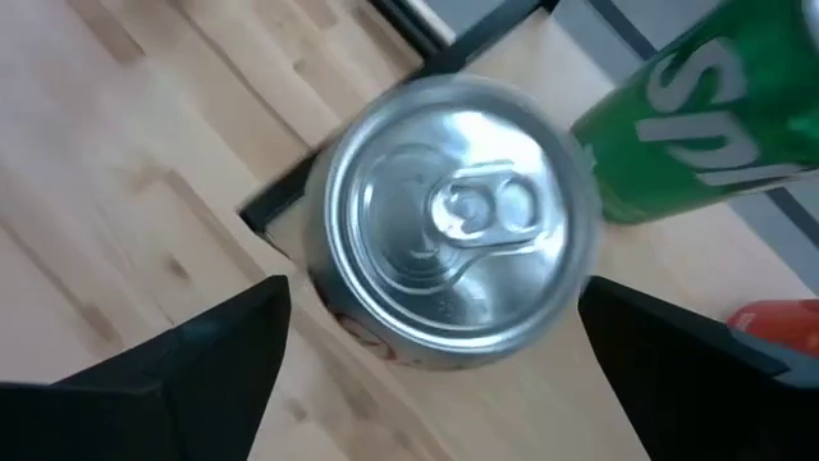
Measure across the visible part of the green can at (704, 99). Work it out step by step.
True size ≈ 5.7 cm
Endpoints: (685, 33), (733, 194)
Size in the image = √((733 - 685)² + (194 - 33)²) = 168 px
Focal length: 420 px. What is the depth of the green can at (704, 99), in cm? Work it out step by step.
Depth = focal length × true size / size in the image = 420 × 5.7 / 168 = 14.2 cm
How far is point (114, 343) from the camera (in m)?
0.309
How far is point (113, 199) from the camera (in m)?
0.328
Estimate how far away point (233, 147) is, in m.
0.348
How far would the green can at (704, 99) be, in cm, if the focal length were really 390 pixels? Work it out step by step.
Depth = focal length × true size / size in the image = 390 × 5.7 / 168 = 13.2 cm
